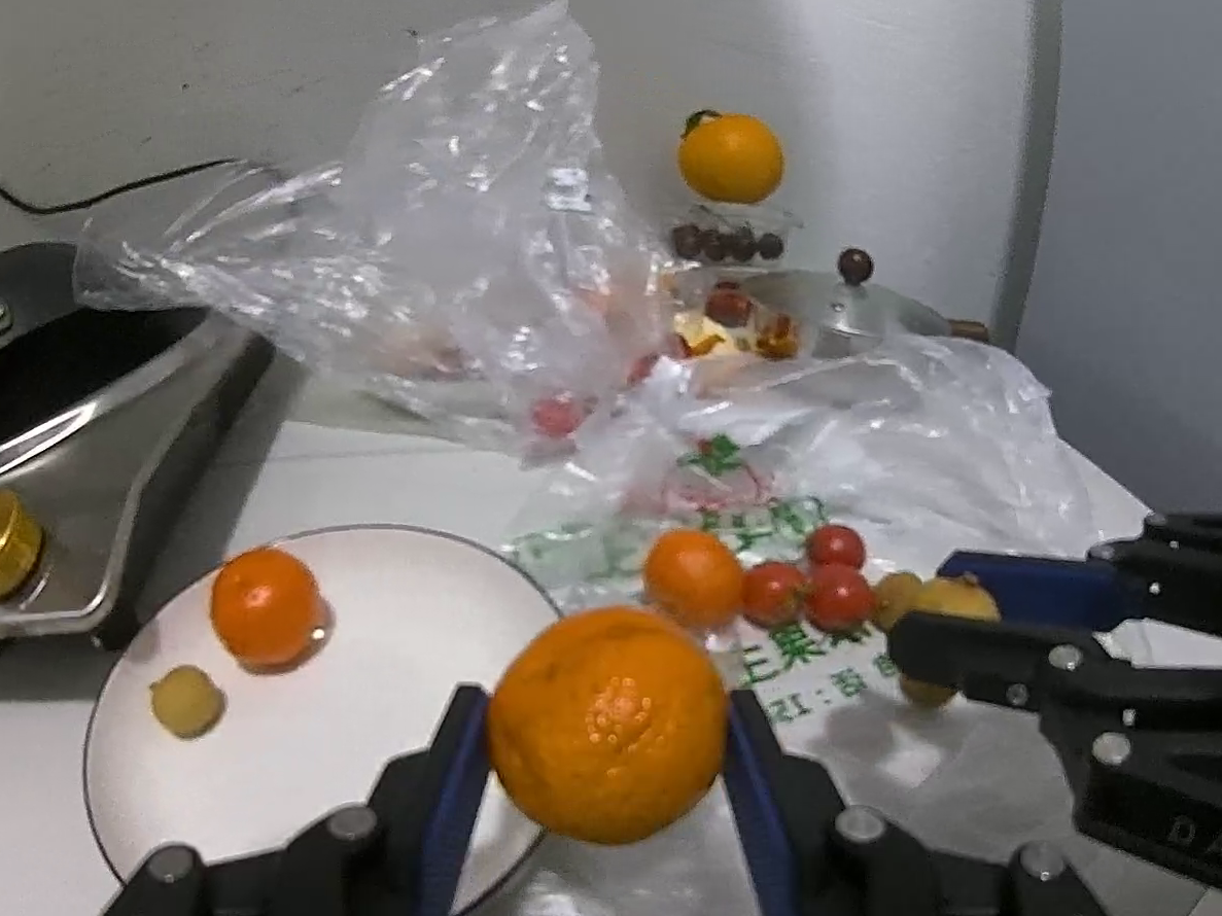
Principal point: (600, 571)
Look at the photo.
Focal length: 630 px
Please provide the camera-relative position of the steel induction cooker as an (x, y, z) triple in centimetres, using the convention x right, y down, z forward.
=> [-23.4, -5.4, 22.6]
